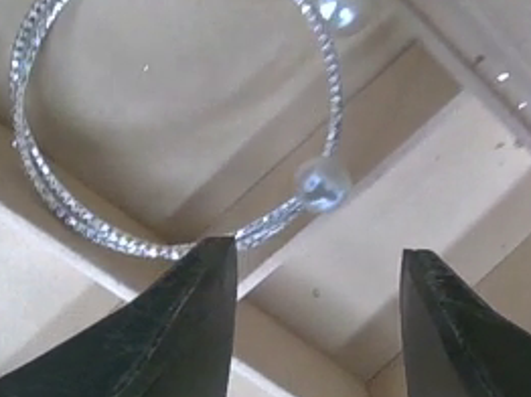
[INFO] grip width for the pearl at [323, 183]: 1 centimetre
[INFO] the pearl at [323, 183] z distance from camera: 16 centimetres
